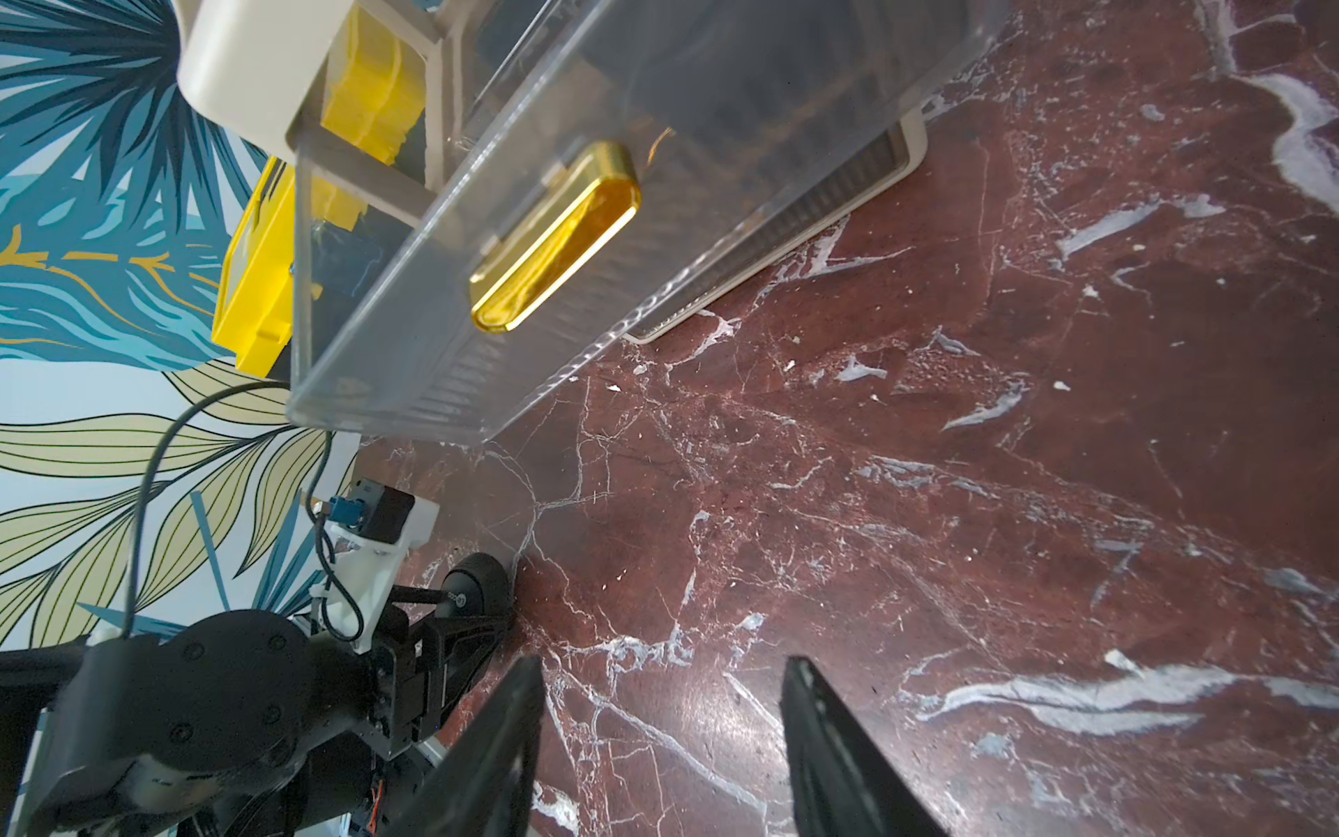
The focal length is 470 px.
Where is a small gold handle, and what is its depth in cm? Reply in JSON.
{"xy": [588, 207], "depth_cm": 9.2}
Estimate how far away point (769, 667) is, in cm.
25.4
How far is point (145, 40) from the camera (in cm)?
54.2
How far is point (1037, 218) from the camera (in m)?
0.22
